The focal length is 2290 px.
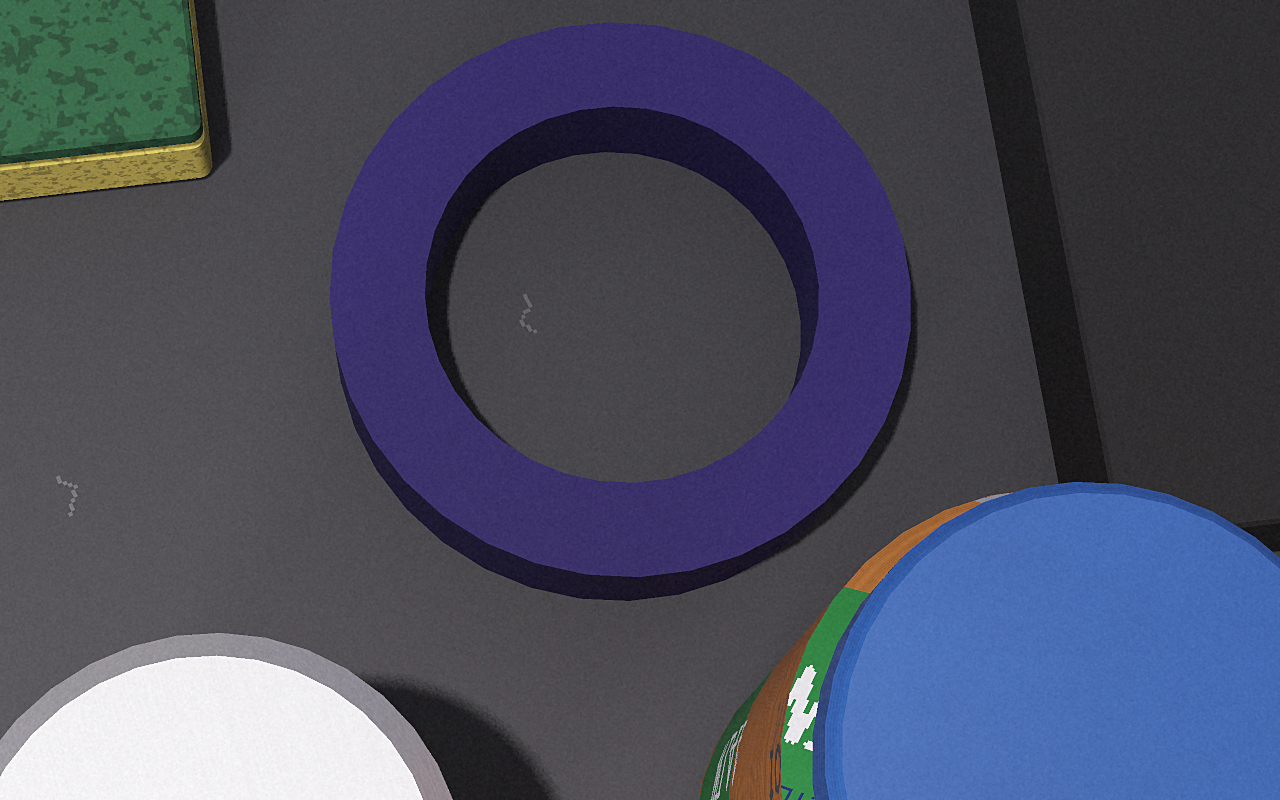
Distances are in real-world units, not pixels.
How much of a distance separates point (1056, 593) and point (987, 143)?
0.192m

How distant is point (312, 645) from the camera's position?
1.449ft

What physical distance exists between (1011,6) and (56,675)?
22.8cm

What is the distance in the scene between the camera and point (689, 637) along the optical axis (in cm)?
44.8

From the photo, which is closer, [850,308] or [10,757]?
[10,757]

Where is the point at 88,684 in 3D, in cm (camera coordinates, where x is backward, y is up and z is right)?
(-32.8, -4.1, -7.9)

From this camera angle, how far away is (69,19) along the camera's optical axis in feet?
1.459

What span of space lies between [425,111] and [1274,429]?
17.4 cm

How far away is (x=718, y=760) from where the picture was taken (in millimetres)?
411

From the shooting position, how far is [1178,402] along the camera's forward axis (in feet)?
1.422

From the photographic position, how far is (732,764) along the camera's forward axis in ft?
1.251

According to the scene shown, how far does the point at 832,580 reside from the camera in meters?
0.453

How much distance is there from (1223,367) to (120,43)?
0.725 feet

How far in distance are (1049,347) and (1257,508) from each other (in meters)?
0.054

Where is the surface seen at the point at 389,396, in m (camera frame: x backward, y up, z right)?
(-0.431, 0.001, -0.047)

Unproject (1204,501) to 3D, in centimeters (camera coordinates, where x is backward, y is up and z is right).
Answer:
(-42.9, -1.9, 10.5)

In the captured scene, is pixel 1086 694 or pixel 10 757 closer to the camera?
pixel 1086 694

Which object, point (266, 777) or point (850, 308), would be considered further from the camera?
point (850, 308)

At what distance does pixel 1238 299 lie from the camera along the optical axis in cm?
44.0

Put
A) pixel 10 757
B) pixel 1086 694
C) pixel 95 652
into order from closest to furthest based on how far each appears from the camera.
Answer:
pixel 1086 694, pixel 10 757, pixel 95 652

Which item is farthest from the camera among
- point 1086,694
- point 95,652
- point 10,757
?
point 95,652

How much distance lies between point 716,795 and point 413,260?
118 millimetres

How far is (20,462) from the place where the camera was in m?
0.447
